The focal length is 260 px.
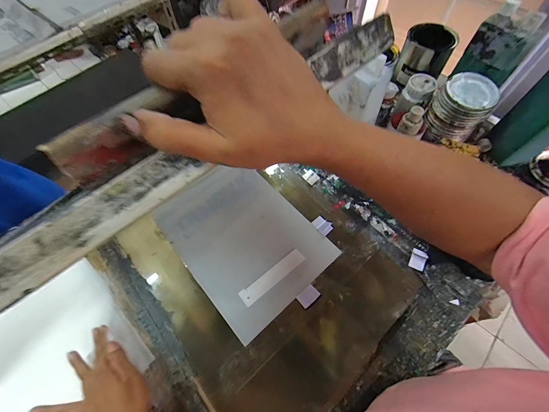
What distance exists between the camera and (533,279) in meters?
0.219

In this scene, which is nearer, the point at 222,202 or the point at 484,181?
the point at 484,181

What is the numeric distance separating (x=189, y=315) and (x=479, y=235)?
1.491 feet

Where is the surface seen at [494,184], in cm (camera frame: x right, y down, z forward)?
(20.3, -2.0, 23.8)

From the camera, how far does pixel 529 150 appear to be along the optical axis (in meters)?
0.727

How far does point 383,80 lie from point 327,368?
596mm

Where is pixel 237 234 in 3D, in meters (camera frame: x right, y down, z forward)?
(-0.077, 0.060, 0.542)

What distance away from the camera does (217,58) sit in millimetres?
152

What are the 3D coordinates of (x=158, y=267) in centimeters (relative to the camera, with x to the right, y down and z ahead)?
(-23.4, 12.4, 51.9)

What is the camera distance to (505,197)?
239mm

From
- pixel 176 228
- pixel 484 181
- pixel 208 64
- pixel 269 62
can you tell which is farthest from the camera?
pixel 176 228

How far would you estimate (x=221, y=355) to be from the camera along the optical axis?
0.441 m

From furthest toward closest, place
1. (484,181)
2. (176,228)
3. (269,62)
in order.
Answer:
(176,228), (484,181), (269,62)

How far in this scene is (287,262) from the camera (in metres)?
0.522

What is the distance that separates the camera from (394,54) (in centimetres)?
56.6

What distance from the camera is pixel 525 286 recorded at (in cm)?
22.5

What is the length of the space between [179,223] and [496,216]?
52.3cm

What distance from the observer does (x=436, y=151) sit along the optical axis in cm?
21.8

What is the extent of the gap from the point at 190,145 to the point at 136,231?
469mm

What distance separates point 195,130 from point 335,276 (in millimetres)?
551

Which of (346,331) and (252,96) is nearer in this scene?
(252,96)

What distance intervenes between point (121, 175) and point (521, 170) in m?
0.778

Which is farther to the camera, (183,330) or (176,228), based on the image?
(176,228)
